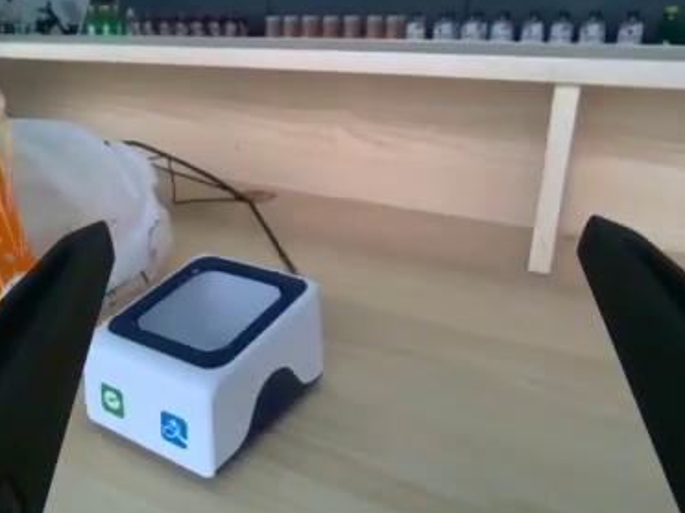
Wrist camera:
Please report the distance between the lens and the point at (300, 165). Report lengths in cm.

Somewhere near 72.7 cm.

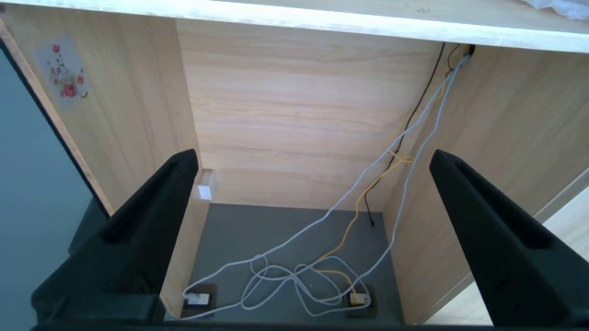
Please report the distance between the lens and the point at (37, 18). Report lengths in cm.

Somewhere near 36.9 cm.

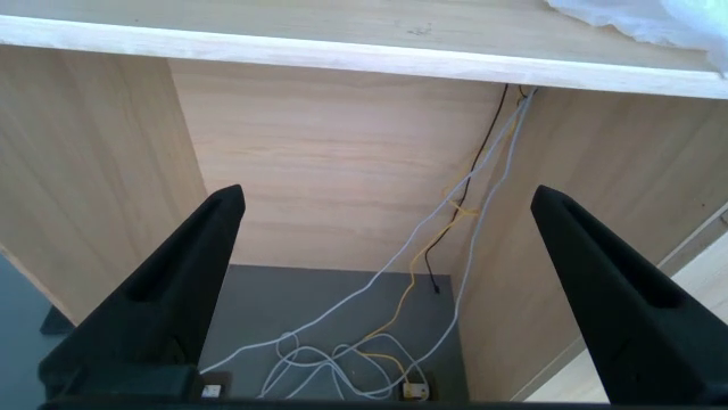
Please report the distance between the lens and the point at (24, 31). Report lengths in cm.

Somewhere near 24.8 cm.

